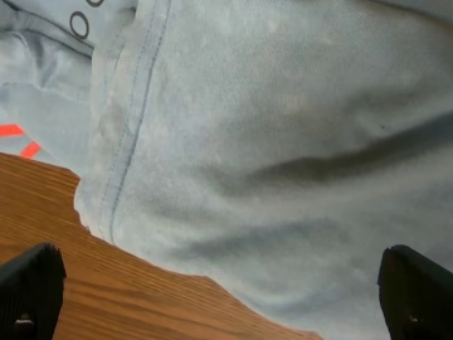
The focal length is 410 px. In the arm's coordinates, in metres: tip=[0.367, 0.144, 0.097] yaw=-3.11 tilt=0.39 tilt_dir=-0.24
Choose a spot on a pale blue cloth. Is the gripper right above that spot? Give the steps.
Pale blue cloth: at (301, 117)
Going straight down, the gripper lands at: (303, 128)
Offset right in the image ≈ -0.001 m
Offset up in the image ≈ 0.004 m
Image right, in the arm's axes = (cos(yaw), sin(yaw)) = (cos(-3.11), sin(-3.11)) = (-1.000, -0.032)
Image up, in the arm's axes = (-sin(yaw), cos(yaw)) = (0.032, -1.000)
Move = offset right × image right + offset up × image up = -0.001 × (-1.000, -0.032) + 0.004 × (0.032, -1.000) = (0.001, -0.004) m
Target = tip + move = (0.367, 0.144) + (0.001, -0.004) = (0.368, 0.140) m
Length of the move = √(0.001² + (-0.004)²) = 0.004 m
Lined up (within 0.02 m)? 0.004 < 0.02, so yes
